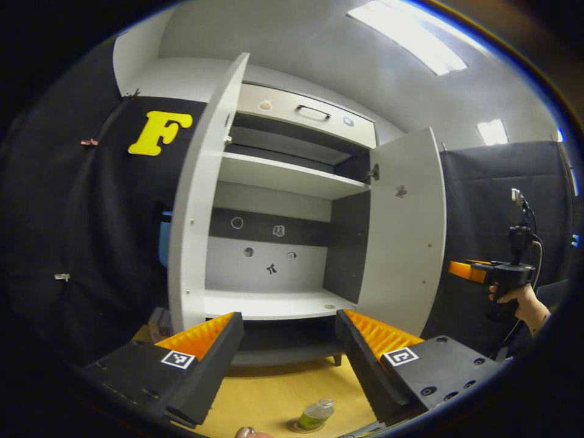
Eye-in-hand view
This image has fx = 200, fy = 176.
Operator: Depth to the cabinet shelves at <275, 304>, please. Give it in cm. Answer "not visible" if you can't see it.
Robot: 56.8
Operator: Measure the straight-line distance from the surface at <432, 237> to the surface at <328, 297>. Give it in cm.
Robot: 46.9
